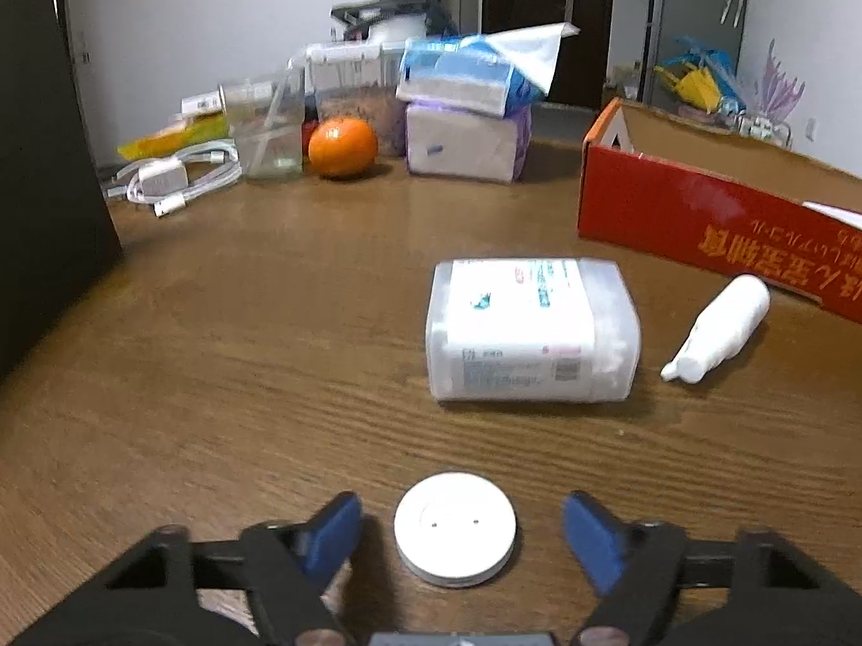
**Jaw opening for the container seen at (544, 330) (millimeters)? Just the number.**
83

**Teleop here, how wide is the small round white puck seen at (453, 523) so I can set the jaws (millimeters)? Just the number.**
40

**Please determine how far apart the container seen at (544, 330) and the red cardboard box seen at (677, 189) are. In millimeters, please. Just the number.**
179

**Which sits further from the lens, the small round white puck seen at (453, 523) or the red cardboard box?**
red cardboard box

**From where this photo was taken, how far away is the orange (millimeters)? Just the number.**
387

